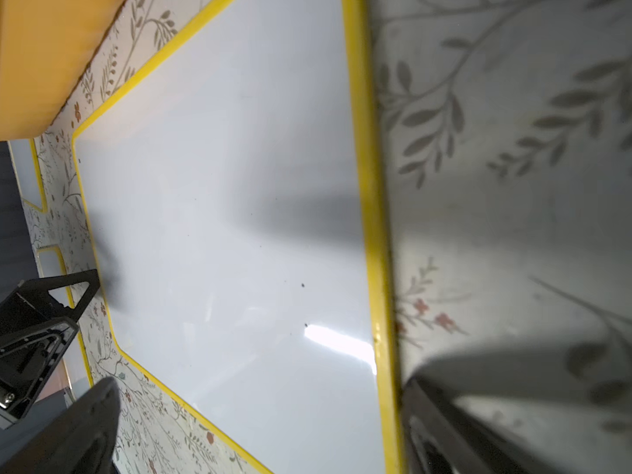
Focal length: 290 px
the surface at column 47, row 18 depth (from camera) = 0.14 m
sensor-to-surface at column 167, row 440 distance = 0.25 m
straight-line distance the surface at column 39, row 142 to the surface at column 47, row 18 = 0.31 m
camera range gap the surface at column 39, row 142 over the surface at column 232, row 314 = 0.19 m
